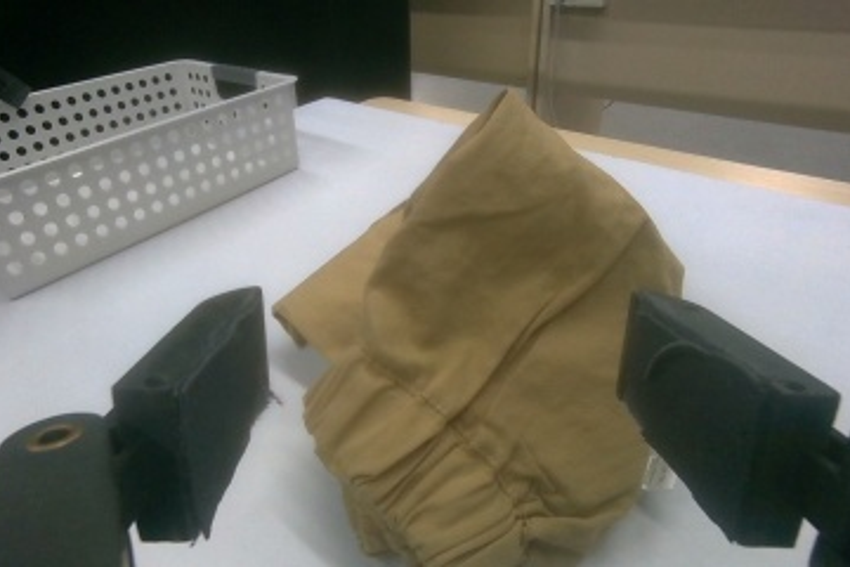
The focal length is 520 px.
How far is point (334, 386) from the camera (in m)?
0.197
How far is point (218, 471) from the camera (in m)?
0.074
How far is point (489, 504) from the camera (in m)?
0.173
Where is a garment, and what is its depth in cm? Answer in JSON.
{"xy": [487, 308], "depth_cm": 19.2}
